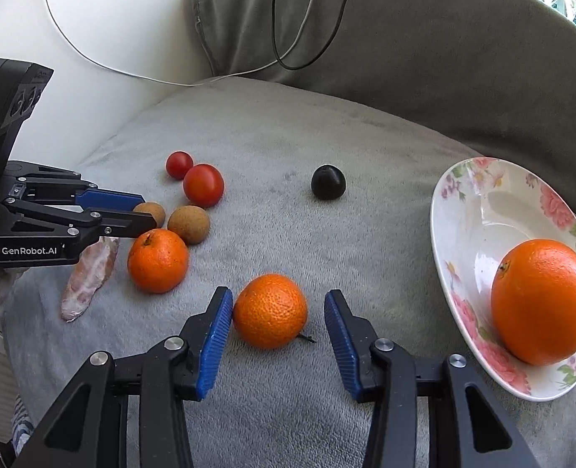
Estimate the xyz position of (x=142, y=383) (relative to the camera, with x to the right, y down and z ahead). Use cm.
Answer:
(-3.9, 4.2, 5.4)

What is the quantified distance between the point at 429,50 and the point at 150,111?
1.246 ft

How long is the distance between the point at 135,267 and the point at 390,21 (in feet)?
1.027

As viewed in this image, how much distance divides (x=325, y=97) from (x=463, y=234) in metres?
0.225

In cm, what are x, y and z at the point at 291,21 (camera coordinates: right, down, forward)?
(0.8, -26.6, 24.2)

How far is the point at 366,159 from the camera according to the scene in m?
0.204

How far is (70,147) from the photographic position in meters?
0.249

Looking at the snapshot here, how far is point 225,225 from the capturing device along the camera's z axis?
0.582 feet

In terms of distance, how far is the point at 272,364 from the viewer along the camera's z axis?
0.118m

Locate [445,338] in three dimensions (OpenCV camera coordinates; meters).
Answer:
(0.088, 0.058, 0.115)

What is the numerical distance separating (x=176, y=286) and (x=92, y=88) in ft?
1.050

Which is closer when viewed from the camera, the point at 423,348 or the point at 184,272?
the point at 423,348

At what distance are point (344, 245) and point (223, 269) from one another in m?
0.076

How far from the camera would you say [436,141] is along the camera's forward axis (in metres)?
0.213

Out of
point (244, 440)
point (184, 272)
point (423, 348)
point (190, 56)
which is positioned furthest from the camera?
point (190, 56)

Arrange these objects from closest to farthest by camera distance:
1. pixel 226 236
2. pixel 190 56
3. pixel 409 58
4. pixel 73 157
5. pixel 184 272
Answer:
pixel 184 272 < pixel 226 236 < pixel 409 58 < pixel 73 157 < pixel 190 56

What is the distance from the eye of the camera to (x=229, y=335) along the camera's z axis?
0.128 m

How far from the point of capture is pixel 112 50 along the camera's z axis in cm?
22.7

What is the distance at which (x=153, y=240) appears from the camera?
13.7 centimetres

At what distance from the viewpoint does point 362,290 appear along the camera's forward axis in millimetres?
139

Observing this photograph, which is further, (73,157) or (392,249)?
(73,157)

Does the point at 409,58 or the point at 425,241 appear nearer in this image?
the point at 425,241

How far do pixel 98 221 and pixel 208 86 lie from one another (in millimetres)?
308
